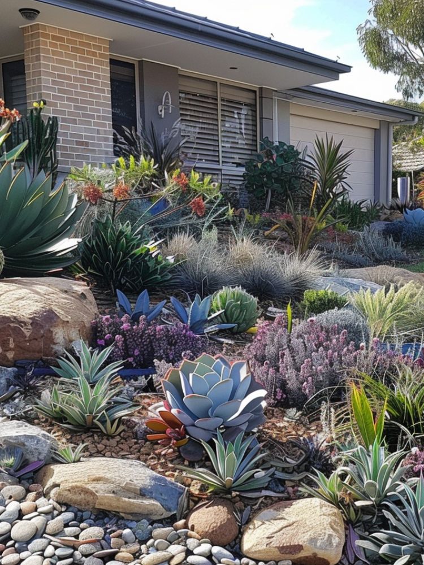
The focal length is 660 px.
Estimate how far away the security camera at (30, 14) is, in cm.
867.2
